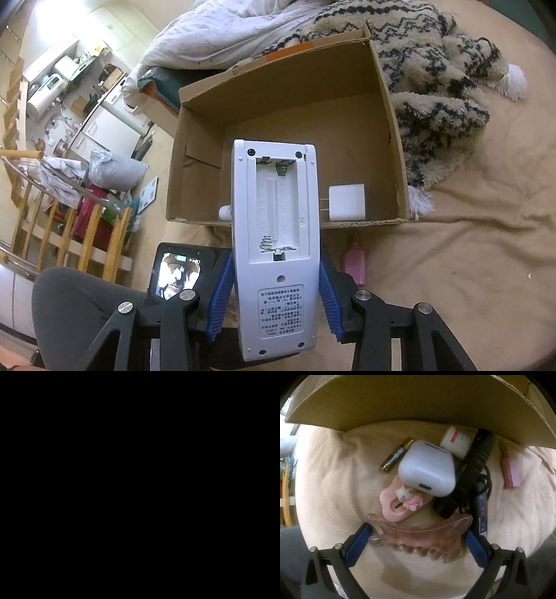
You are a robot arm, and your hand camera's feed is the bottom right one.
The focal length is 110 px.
### What's the z-distance of point (497, 540) from the camera in cm? Roughly is fine.
9 cm

### What's the range from the camera to point (379, 574) in cm? Roughly is fine.
9 cm

### What is the depth value of point (394, 438) in cm? Roughly is fine.
9 cm

### Say whether point (369, 516) is located less than 20 cm from the camera that shot this. (yes/no)
yes

### what depth is point (473, 523) at
[cm] Roughly is fine.
9 cm

